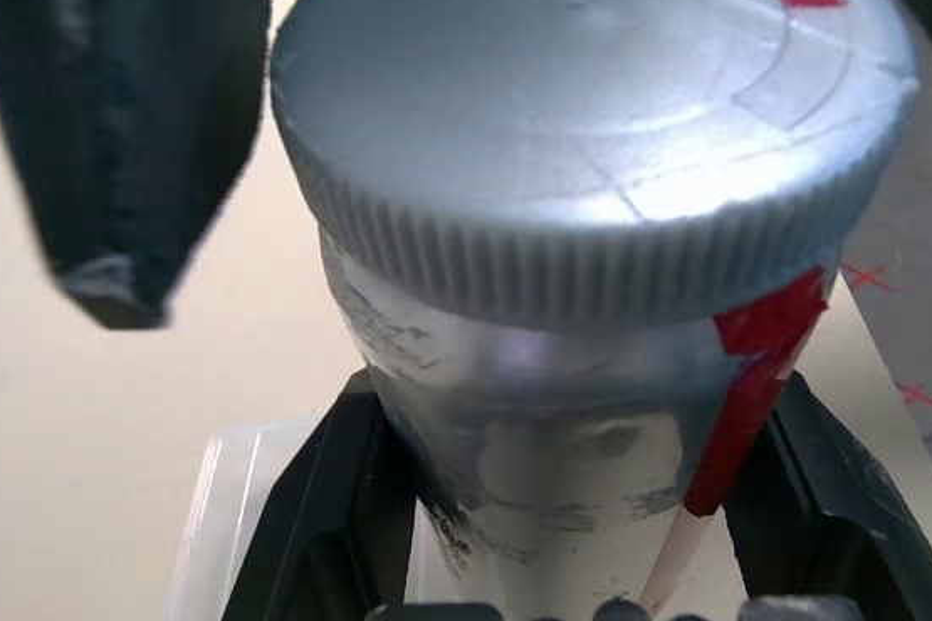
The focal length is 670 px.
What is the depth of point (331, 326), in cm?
29.5
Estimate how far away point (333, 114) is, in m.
0.061
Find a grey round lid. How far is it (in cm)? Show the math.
Location: (539, 128)
Opposite edges: (281, 128), (897, 128)
Span in pixels = 897 - 281 = 616 px
Physical span: about 5.6 cm
Distance from the camera = focal length * physical span / span in pixels = 670 * 5.6 / 616 = 6.1 cm
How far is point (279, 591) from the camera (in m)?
0.080
